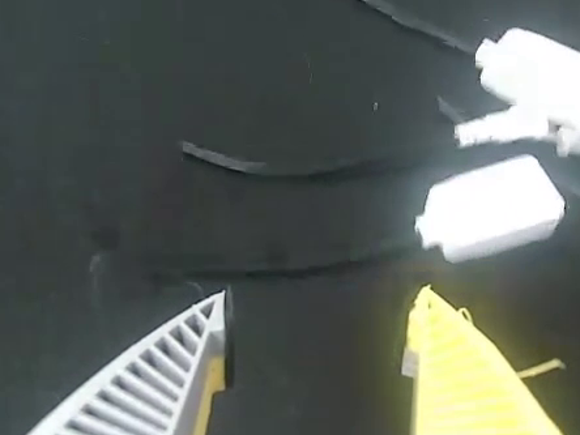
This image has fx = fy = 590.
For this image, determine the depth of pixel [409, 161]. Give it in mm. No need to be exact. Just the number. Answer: 271
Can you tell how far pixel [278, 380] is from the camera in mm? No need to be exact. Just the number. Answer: 216
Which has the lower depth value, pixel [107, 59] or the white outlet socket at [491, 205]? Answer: white outlet socket at [491, 205]
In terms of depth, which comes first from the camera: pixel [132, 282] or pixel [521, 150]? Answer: pixel [132, 282]
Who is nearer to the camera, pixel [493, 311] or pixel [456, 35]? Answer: pixel [493, 311]
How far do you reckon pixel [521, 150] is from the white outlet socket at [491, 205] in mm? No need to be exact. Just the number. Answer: 55
